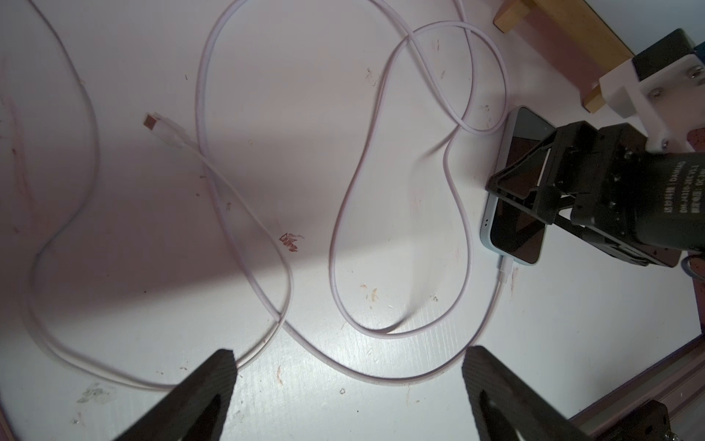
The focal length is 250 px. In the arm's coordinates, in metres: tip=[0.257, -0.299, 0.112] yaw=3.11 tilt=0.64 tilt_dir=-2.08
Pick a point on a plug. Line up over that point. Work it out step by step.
Plug: pixel (502, 267)
Going straight down, the gripper lands at: (307, 299)
Gap right in the picture ~ 0.201 m
Gap up in the picture ~ 0.017 m
Picture right, in the arm's axes = (cos(yaw), sin(yaw)) = (cos(3.11), sin(3.11)) = (-1.000, 0.032)
Picture up, in the arm's axes = (-sin(yaw), cos(yaw)) = (-0.032, -1.000)
Move = gap right * picture right + gap up * picture up = 0.201 * (-1.000, 0.032) + 0.017 * (-0.032, -1.000) = (-0.202, -0.011) m
Target = tip + move = (0.257, -0.299) + (-0.202, -0.011) = (0.055, -0.310) m
Distance to move = sqrt((-0.202)**2 + (-0.011)**2) = 0.202 m
Already lined up (within 0.02 m)? 0.202 >= 0.02, so no
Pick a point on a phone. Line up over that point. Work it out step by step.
Phone: pixel (511, 236)
Going straight down, the gripper lands at: (307, 299)
Gap right in the picture ~ 0.203 m
Gap up in the picture ~ 0.047 m
Picture right, in the arm's axes = (cos(yaw), sin(yaw)) = (cos(3.11), sin(3.11)) = (-1.000, 0.032)
Picture up, in the arm's axes = (-sin(yaw), cos(yaw)) = (-0.032, -1.000)
Move = gap right * picture right + gap up * picture up = 0.203 * (-1.000, 0.032) + 0.047 * (-0.032, -1.000) = (-0.205, -0.041) m
Target = tip + move = (0.257, -0.299) + (-0.205, -0.041) = (0.052, -0.340) m
Distance to move = sqrt((-0.205)**2 + (-0.041)**2) = 0.209 m
Already lined up (within 0.02 m)? 0.209 >= 0.02, so no
